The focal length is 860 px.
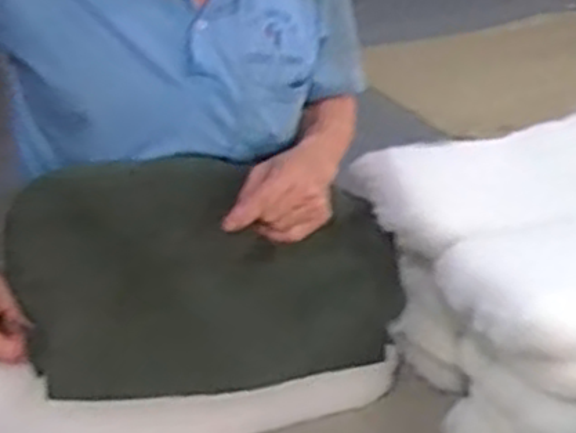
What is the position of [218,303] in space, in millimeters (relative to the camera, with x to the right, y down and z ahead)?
(-71, 94, 1009)

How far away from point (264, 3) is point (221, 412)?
46.9cm

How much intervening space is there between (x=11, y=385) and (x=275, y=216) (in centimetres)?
29.8

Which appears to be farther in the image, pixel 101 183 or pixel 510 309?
pixel 101 183

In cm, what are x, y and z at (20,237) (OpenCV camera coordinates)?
(-25.7, 1.7, 93.6)

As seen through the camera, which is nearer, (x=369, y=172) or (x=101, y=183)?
(x=101, y=183)

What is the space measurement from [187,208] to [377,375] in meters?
0.324

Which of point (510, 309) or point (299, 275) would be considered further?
point (299, 275)

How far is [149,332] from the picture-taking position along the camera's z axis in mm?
987

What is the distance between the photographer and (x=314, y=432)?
1092mm

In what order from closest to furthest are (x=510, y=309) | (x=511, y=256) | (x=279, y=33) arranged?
(x=510, y=309), (x=511, y=256), (x=279, y=33)

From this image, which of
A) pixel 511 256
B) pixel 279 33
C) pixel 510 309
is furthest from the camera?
pixel 279 33

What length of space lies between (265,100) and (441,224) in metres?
0.249

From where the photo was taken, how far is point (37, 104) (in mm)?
991

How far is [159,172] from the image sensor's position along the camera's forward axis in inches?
38.11

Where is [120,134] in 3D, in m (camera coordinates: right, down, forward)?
(-0.177, -0.092, 0.998)

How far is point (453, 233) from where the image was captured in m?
1.000

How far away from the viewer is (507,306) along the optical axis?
82.6 cm

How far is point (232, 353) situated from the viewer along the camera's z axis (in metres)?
1.030

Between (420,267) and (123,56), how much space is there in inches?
16.96

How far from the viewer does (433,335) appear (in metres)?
1.102

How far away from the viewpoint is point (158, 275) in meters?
0.979

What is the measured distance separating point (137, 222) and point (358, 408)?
0.368 m
